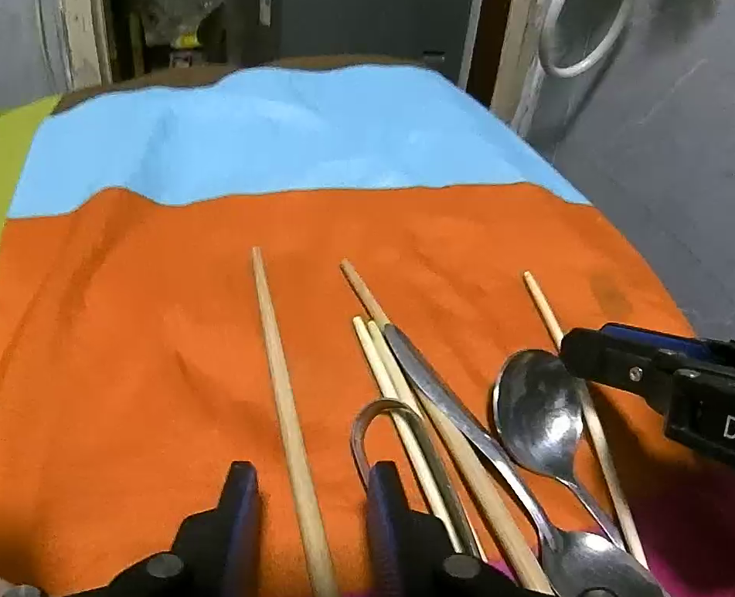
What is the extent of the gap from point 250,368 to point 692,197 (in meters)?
0.754

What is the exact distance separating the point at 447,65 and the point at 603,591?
1.268 m

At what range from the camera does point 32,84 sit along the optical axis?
47.5cm

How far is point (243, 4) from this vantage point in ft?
3.458

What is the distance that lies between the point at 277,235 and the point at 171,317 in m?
0.067

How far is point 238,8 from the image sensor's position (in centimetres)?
110.1

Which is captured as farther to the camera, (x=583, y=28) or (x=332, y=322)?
(x=583, y=28)

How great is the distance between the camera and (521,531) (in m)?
0.131

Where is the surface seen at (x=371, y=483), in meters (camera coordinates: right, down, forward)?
(0.002, 0.047, 0.115)

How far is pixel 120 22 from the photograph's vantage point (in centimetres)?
107.1

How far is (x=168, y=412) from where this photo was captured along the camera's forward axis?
14.6 centimetres

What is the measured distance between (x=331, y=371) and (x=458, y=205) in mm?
130

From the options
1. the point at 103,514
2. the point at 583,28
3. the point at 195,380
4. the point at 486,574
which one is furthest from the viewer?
the point at 583,28

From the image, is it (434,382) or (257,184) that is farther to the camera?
(257,184)

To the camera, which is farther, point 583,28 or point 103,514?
point 583,28

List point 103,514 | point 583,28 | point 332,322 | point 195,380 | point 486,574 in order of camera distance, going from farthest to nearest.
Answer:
point 583,28
point 332,322
point 195,380
point 103,514
point 486,574

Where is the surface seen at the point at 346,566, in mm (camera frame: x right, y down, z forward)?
(-4, 77, 121)

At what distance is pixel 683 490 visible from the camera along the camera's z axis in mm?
147

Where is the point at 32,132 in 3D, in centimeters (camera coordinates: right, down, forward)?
(-23.8, -13.2, 27.0)

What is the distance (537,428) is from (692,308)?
0.691 meters

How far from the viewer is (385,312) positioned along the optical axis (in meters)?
0.193

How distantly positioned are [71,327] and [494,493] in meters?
0.166

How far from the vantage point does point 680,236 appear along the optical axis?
2.159ft
